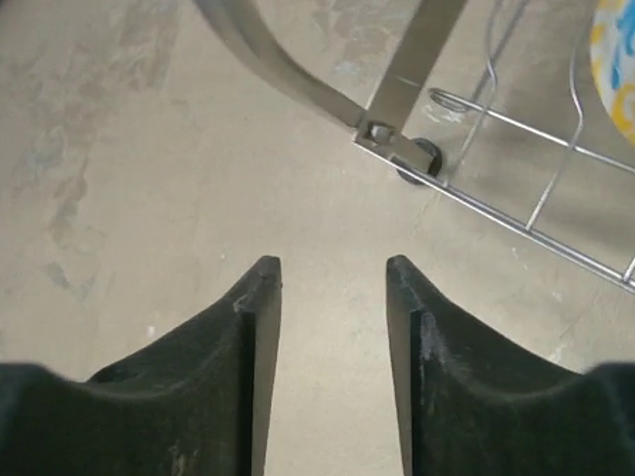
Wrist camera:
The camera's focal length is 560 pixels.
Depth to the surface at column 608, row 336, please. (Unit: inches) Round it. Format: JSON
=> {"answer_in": 9}
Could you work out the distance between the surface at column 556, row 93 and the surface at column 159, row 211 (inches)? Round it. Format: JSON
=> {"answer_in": 11}
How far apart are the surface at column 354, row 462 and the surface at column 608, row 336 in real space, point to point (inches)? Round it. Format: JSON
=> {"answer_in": 5}
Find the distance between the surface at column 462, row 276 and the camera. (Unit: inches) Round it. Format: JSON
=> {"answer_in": 10}
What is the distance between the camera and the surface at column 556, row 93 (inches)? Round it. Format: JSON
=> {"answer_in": 10}
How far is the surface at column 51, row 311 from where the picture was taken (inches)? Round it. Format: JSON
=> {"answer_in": 18}
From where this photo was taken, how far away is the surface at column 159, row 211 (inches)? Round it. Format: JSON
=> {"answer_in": 16}
